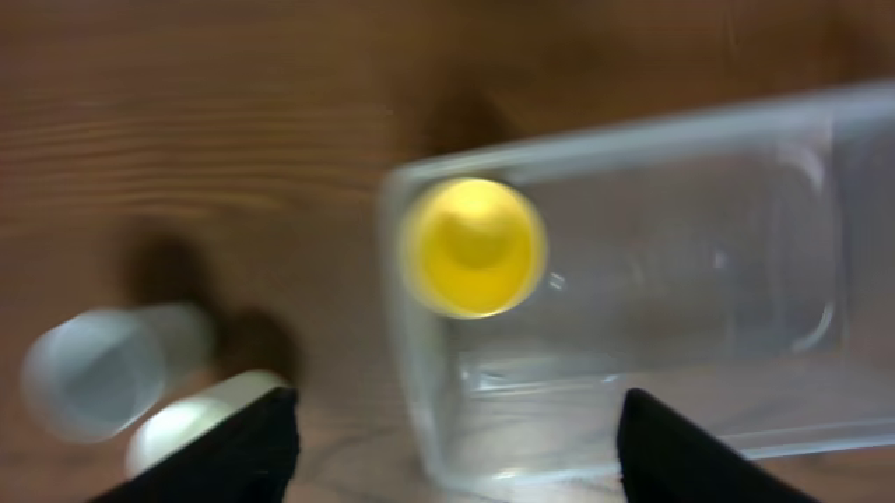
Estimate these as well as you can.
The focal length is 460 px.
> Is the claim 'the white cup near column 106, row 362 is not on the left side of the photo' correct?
no
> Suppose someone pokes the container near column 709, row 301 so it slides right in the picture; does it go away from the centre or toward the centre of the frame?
away from the centre
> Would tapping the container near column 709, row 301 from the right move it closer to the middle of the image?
yes
